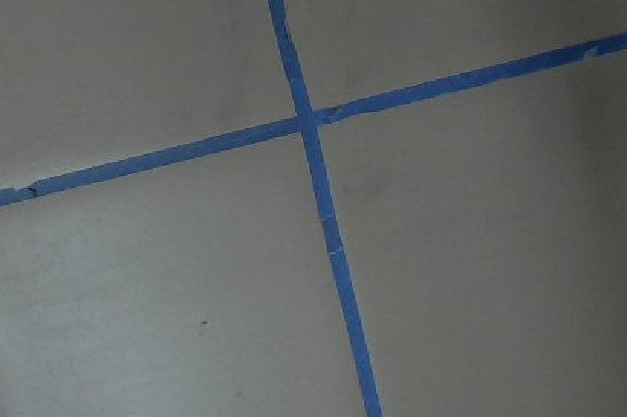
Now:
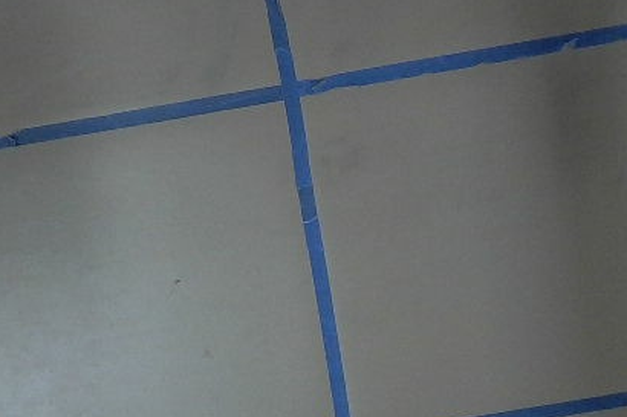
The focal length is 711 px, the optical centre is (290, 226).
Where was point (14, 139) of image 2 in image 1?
[32, 191]
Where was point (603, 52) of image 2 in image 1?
[626, 58]
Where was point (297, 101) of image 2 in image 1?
[314, 131]
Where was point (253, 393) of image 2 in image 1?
out of view
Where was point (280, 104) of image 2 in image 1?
[297, 136]
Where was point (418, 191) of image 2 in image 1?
[444, 214]
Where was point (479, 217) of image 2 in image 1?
[509, 236]
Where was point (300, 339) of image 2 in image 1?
[334, 373]
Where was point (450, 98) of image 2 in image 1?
[470, 117]
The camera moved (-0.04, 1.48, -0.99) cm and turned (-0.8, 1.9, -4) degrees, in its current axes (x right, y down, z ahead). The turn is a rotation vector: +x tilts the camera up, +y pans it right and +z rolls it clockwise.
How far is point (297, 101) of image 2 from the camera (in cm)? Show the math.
In image 1: (314, 131)
Lens distortion: small
Corrected for the turn = (314, 131) rotated by (0.8, -1.9, 4) degrees = (297, 122)
Shift in y = 122 - 101 = 21 px
Pixels from centre = 122 - 226 = -104 px
Depth = (focal length * move down - pixels from centre * move ahead) / shift = (711 * 1.48 - (-104) * (-0.99)) / 21 = (1052.28 - 102.96) / 21 = 949.32 / 21 = 45.2 cm
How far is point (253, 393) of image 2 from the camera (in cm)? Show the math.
In image 1: out of view, so can't triangulate
Estimated depth ≈ 48.1 cm
